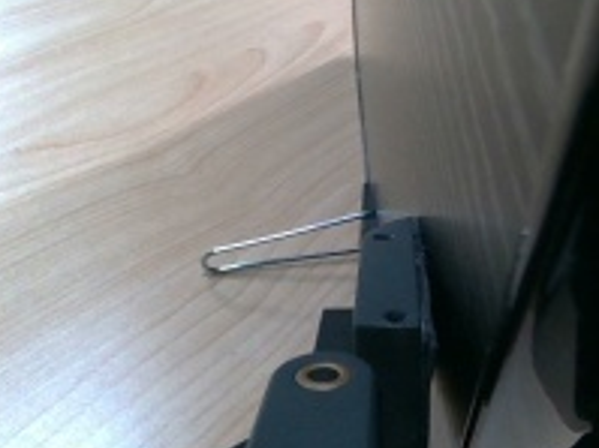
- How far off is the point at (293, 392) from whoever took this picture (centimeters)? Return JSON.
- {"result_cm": 7}
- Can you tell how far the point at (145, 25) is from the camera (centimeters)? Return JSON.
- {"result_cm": 36}
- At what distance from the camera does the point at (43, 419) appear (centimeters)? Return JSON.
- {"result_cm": 23}
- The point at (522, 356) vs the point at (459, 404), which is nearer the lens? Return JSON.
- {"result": "point at (522, 356)"}
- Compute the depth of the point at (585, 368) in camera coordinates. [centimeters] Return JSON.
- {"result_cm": 6}
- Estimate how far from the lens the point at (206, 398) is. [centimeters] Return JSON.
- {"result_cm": 24}
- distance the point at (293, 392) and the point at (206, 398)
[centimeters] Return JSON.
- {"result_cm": 18}
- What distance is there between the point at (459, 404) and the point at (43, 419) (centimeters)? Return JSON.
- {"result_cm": 18}
